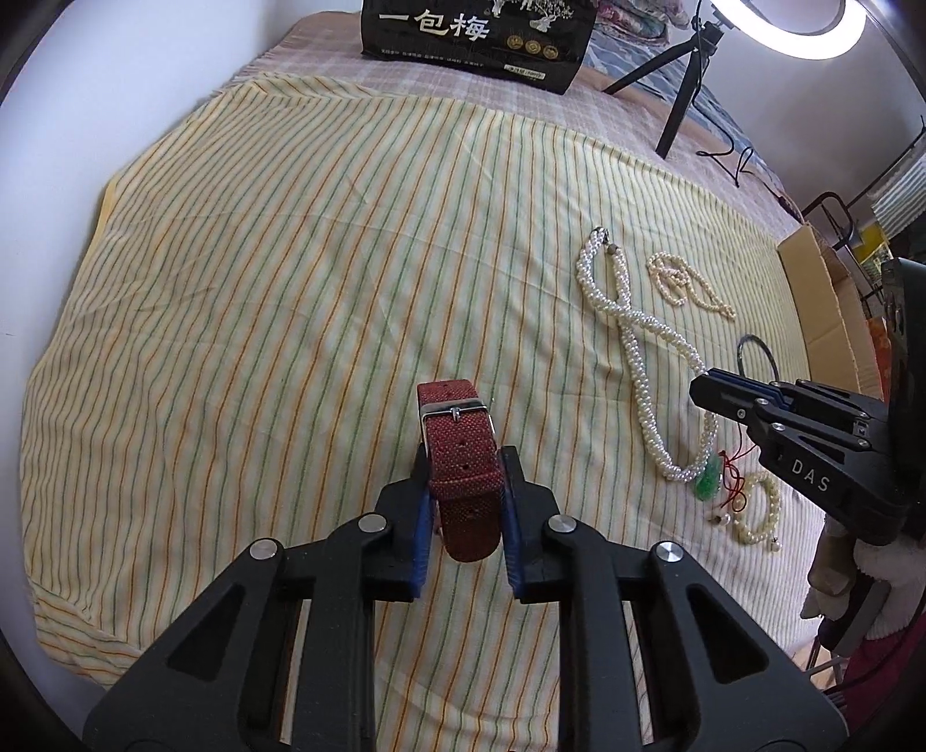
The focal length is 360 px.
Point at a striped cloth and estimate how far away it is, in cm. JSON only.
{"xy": [289, 260], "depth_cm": 16.3}
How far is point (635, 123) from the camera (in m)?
0.33
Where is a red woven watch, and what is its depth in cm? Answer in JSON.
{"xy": [456, 431], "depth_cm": 10.0}
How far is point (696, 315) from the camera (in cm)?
21.7
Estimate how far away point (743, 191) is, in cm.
35.5
